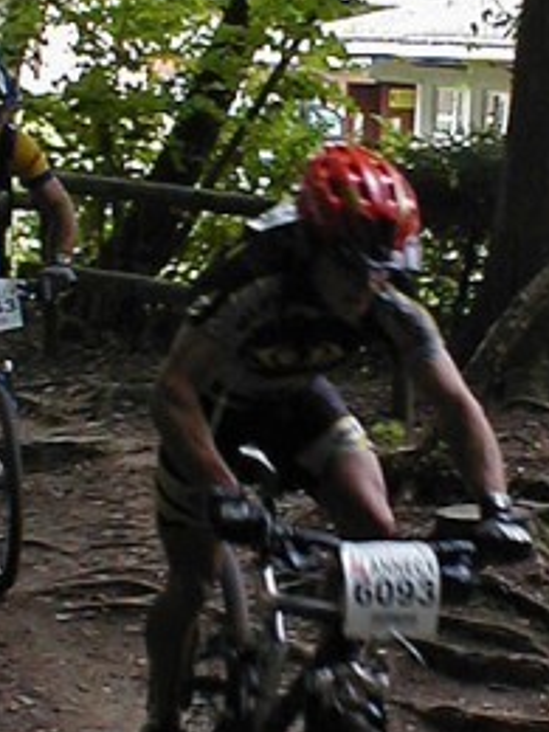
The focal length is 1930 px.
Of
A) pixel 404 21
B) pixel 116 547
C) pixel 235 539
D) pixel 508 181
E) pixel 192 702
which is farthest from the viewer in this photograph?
pixel 404 21

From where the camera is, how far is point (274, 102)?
42.9 ft

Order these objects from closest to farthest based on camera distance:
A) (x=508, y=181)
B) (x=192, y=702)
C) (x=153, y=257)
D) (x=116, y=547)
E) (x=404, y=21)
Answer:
1. (x=192, y=702)
2. (x=116, y=547)
3. (x=508, y=181)
4. (x=153, y=257)
5. (x=404, y=21)

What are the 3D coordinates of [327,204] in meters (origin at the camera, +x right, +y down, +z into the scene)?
(0.12, -0.36, 4.29)

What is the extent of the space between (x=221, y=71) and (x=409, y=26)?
68.4 feet

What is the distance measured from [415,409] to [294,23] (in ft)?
10.3

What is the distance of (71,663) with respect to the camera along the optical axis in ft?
22.9

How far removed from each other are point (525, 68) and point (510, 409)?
6.71ft

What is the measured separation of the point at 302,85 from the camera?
13.0m

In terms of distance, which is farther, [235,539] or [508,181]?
[508,181]

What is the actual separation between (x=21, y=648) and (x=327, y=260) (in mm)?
3101

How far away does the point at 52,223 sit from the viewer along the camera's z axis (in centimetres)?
773

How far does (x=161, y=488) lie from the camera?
4977 millimetres

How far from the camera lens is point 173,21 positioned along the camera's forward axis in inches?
510

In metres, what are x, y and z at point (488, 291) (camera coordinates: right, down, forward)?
(1.28, -0.44, 11.57)

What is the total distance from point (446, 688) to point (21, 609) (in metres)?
1.73

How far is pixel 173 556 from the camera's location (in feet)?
16.5

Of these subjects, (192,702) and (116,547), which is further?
(116,547)

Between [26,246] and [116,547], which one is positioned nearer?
[116,547]

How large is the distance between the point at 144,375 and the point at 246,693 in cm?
751

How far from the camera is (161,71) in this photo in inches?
524

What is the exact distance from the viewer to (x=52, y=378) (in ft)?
40.2

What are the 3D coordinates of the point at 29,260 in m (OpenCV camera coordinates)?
(-1.81, -0.78, 14.32)
